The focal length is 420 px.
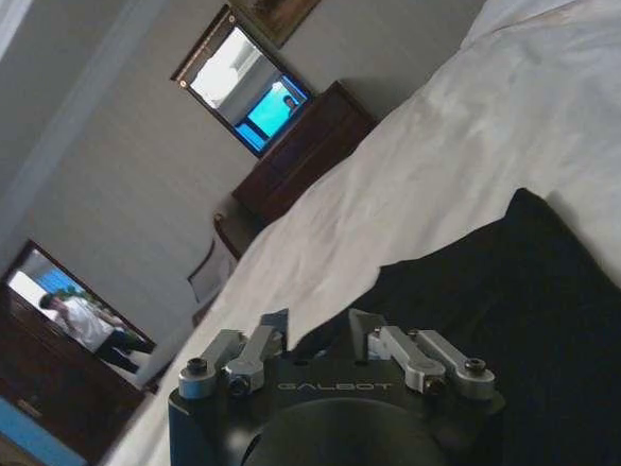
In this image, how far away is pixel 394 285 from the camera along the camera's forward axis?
1.405 ft

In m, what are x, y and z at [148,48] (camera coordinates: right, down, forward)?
(-1.333, -1.518, 3.345)

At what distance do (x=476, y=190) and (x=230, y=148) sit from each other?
3305 mm

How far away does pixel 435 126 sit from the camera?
742 mm

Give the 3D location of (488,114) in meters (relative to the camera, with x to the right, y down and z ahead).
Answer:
(0.247, -0.165, 0.576)

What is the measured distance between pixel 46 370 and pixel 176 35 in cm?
360.7

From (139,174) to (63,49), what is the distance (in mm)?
1168

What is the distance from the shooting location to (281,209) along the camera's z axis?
318.3 centimetres

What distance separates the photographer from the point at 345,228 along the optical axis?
29.36 inches

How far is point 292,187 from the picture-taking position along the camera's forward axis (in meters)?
3.114

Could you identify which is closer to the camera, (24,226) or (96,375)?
(24,226)

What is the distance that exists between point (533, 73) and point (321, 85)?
293.0 centimetres

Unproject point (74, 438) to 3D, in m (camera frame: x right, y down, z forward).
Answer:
(-2.361, 2.066, 4.101)

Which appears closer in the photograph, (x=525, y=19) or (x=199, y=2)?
(x=525, y=19)

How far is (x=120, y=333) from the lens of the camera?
14.926 feet

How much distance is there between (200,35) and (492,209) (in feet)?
11.219

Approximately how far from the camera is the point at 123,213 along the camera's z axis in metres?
3.930

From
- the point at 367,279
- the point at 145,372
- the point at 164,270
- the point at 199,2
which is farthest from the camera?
the point at 164,270

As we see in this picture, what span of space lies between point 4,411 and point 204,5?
164.38 inches

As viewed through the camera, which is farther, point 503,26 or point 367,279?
point 503,26

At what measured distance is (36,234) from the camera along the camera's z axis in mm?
4131

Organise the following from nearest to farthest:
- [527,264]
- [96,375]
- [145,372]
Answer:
[527,264]
[145,372]
[96,375]

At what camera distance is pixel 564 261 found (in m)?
0.276
